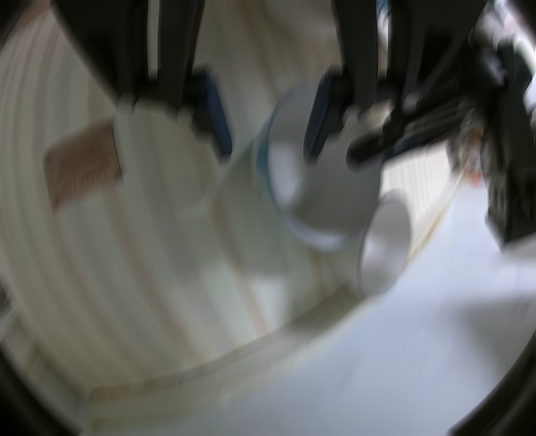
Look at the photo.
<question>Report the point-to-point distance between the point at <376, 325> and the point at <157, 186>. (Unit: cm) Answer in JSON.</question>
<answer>{"estimate_cm": 24.7}</answer>
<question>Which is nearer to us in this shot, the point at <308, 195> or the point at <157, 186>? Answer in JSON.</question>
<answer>{"estimate": "point at <157, 186>"}</answer>
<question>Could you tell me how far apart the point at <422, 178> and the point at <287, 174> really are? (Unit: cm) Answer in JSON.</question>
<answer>{"estimate_cm": 34.4}</answer>
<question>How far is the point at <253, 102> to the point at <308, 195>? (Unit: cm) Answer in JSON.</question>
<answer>{"estimate_cm": 9.9}</answer>
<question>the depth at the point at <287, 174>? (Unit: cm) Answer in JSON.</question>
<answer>{"estimate_cm": 18.5}</answer>
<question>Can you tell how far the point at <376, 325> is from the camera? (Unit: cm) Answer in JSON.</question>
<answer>{"estimate_cm": 17.5}</answer>
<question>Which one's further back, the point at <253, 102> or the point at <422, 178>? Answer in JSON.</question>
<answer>{"estimate": "point at <422, 178>"}</answer>
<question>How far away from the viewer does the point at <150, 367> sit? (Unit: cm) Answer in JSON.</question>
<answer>{"estimate_cm": 13.3}</answer>
